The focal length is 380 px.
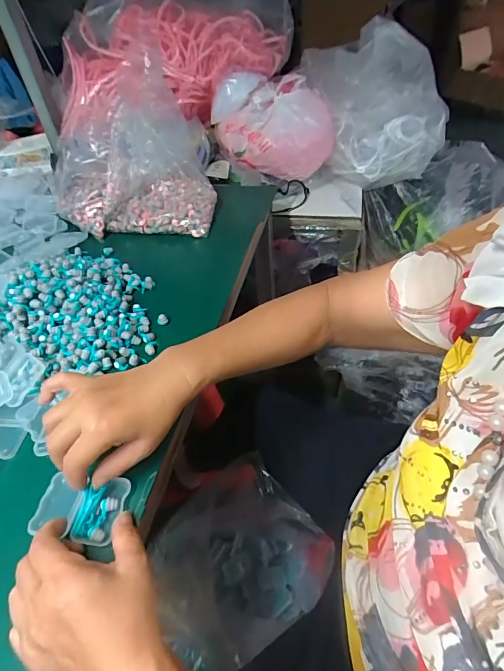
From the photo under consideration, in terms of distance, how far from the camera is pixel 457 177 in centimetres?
83.6

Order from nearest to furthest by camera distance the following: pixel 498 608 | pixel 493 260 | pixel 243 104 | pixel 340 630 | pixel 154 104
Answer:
pixel 498 608 < pixel 493 260 < pixel 340 630 < pixel 154 104 < pixel 243 104

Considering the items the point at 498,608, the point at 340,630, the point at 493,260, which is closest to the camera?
the point at 498,608

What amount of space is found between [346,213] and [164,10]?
21.61 inches

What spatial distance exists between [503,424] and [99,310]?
43.7cm

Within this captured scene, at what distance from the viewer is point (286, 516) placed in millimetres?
782

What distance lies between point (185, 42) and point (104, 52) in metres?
0.169

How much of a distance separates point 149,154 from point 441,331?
62.2 centimetres

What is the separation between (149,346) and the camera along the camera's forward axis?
46.5 cm

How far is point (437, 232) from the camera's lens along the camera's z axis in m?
0.866

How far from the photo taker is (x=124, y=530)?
30.6 centimetres

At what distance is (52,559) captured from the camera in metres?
0.263

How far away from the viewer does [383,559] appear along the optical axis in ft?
1.069

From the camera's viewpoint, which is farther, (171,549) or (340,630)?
(171,549)

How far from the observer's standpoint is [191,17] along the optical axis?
807mm

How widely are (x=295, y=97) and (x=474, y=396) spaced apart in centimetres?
80.1

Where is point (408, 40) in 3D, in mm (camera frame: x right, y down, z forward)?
(337, -637, 820)

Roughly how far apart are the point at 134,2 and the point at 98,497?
962 mm

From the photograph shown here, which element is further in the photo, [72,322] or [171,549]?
[171,549]

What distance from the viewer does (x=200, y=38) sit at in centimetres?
80.2

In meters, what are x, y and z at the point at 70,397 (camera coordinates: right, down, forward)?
(-0.152, 0.052, 0.319)

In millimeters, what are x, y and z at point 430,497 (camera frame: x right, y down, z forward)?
(131, 119, 279)

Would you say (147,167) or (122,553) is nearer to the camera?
(122,553)
